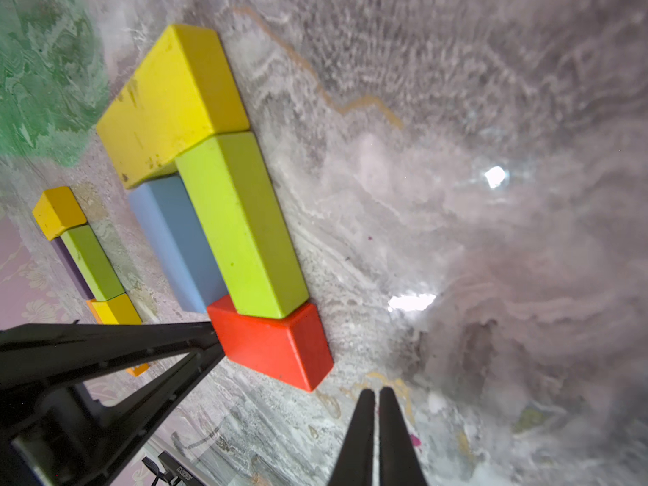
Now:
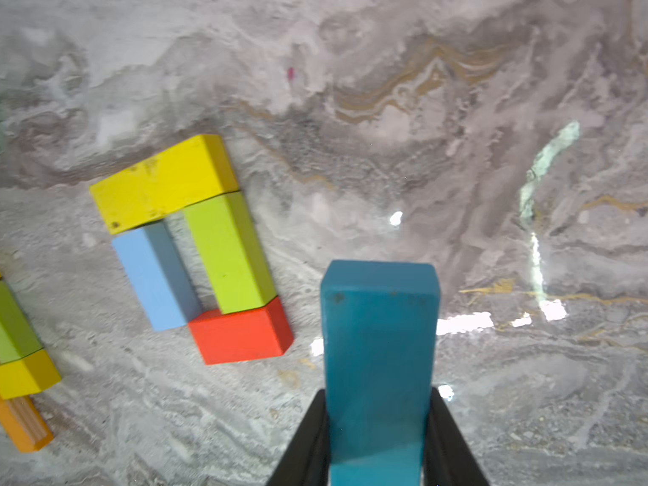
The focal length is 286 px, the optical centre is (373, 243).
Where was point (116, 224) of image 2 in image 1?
[125, 177]
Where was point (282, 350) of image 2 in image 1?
[312, 380]
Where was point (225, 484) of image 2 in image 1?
[271, 469]
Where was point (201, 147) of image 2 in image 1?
[176, 51]
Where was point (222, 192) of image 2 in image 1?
[214, 132]
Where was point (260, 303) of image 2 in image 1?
[279, 313]
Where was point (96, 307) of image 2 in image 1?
[148, 265]
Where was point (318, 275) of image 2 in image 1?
[367, 283]
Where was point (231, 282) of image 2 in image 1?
[241, 274]
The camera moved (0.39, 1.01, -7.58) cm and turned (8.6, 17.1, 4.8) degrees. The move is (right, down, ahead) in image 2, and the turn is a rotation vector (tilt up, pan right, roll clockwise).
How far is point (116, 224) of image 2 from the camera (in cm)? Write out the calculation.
In image 1: (125, 177)
Lens distortion: small
Corrected for the turn = (125, 177) rotated by (-8.6, -17.1, -4.8) degrees = (-80, 237)
Shift in x = -80 - 116 = -196 px
Pixels from centre = -80 - 373 = -453 px
Depth = (focal length * move right - pixels from centre * move ahead) / shift = (286 * 0.39 - (-453) * (-7.58)) / (-196) = (111.54 - 3433.74) / (-196) = -3322.2 / (-196) = 16.9 cm
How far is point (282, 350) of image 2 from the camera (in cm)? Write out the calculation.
In image 1: (312, 380)
Lens distortion: small, but non-square pixels can throw off triangulation
Depth by eye ~ 16.5 cm
